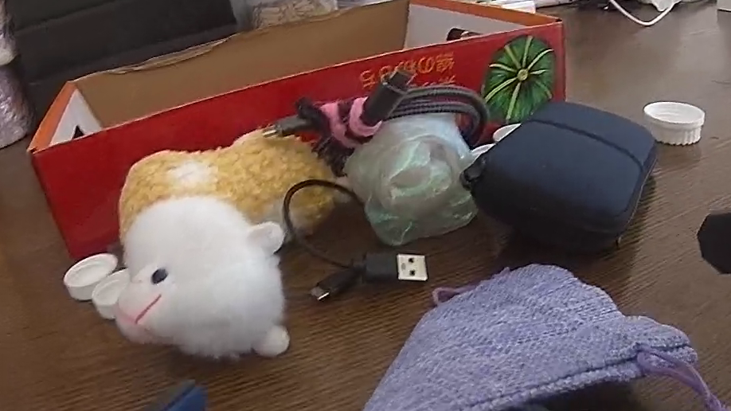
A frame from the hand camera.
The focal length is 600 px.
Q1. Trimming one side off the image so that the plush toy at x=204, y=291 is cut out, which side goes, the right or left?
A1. Left.

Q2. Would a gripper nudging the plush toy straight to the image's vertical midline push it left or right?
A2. Right.

